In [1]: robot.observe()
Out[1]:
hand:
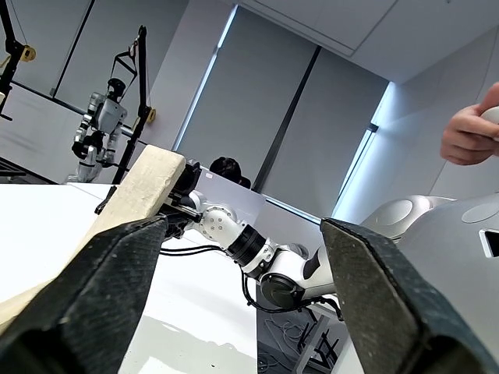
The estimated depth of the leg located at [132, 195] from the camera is 8.7 inches.
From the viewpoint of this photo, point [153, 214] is 8.6 inches away.
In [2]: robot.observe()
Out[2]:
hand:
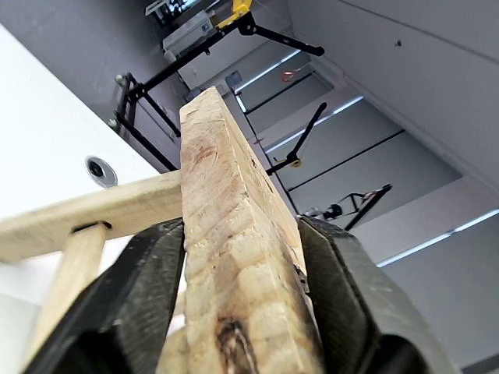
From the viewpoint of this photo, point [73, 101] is 13.3 inches away.
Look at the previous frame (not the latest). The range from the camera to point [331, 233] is 3.6 inches.
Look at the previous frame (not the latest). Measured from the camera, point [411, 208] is 10.3 inches away.
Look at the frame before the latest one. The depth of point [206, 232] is 14.7 inches.
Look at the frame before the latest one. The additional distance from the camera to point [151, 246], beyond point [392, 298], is 1.2 inches.
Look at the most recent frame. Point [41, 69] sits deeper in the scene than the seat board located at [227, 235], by 9.1 inches.
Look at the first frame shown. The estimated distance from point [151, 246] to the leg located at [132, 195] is 6.2 inches.
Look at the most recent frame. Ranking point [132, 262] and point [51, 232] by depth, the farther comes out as point [51, 232].
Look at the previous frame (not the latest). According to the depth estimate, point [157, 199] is 8.6 inches from the camera.
